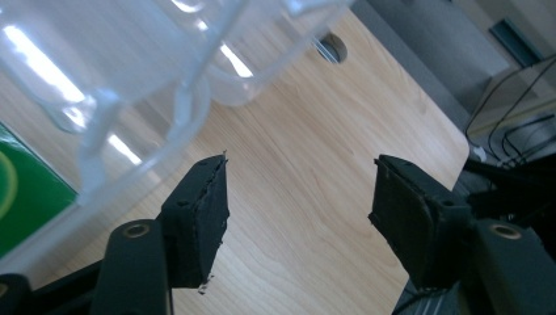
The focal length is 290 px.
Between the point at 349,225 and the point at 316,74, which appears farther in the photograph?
the point at 316,74

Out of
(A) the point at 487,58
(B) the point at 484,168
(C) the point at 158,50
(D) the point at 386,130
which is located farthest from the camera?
(A) the point at 487,58

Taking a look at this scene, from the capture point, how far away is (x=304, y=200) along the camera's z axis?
290 millimetres

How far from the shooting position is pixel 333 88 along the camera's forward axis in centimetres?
34.9

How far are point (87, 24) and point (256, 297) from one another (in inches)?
11.54

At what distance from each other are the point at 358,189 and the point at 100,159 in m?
0.25

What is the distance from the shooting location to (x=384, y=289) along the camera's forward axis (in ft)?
0.95

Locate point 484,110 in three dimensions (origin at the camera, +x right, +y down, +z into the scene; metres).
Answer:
(0.960, -0.215, 1.312)

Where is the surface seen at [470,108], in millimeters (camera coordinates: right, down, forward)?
(960, -244, 1410)

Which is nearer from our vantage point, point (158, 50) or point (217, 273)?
point (217, 273)

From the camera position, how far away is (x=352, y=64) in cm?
37.2

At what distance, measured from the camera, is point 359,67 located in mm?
376

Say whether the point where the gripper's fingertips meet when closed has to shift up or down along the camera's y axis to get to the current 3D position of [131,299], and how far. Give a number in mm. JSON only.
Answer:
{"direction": "down", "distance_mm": 17}

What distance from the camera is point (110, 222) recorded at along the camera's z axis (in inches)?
8.77

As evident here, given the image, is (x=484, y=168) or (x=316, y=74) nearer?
(x=316, y=74)

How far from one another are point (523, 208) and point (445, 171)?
2.978ft

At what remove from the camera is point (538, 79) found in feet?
3.51

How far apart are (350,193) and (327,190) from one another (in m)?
0.03

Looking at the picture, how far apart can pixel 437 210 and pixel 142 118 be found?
251mm

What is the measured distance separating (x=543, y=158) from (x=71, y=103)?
1.46m

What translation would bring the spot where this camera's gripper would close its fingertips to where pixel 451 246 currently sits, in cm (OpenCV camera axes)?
(3.4, 1.5, -4.3)

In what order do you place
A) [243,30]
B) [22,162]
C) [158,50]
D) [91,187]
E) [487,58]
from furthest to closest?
[487,58], [243,30], [158,50], [91,187], [22,162]

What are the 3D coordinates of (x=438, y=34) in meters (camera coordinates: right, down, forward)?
(0.851, -0.647, 1.495)

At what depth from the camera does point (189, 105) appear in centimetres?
27.7

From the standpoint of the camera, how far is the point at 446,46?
149.0 centimetres

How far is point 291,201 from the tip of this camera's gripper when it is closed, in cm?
17.6

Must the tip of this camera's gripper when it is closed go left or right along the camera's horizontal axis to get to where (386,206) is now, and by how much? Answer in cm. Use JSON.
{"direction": "right", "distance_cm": 2.7}
